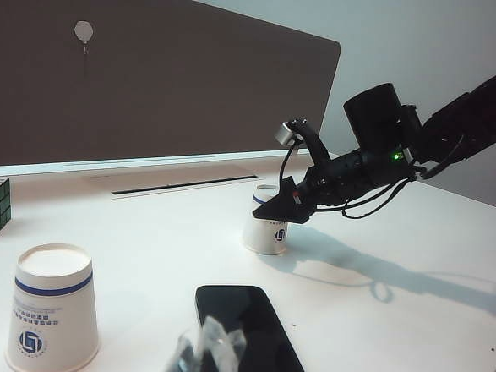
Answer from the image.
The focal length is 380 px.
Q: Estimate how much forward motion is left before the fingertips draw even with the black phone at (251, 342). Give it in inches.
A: 7.3 inches
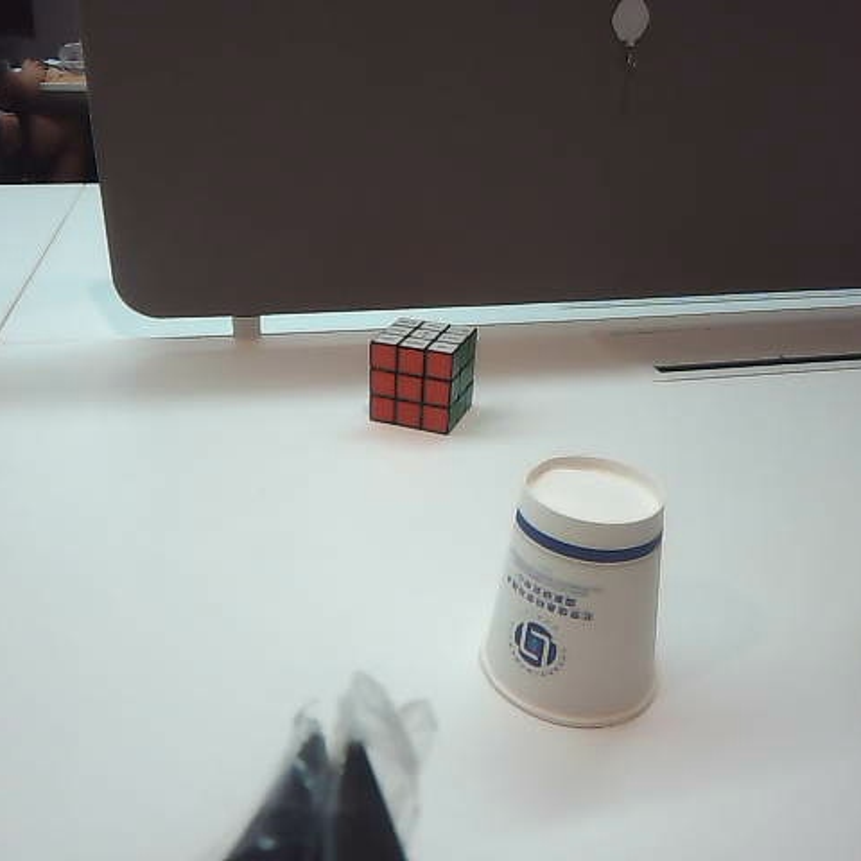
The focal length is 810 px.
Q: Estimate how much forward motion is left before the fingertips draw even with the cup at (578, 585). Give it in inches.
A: 6.5 inches
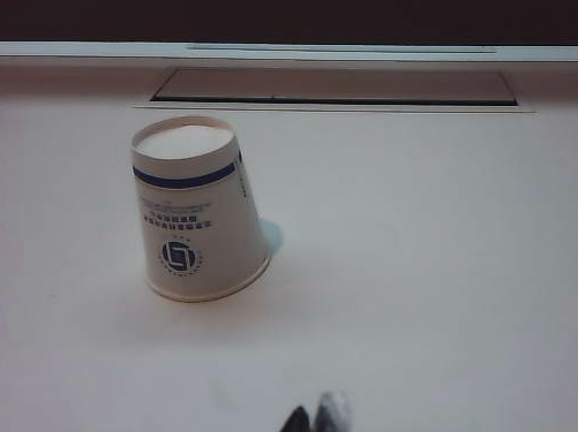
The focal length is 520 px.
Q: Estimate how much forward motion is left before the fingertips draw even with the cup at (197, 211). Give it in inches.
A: 6.8 inches
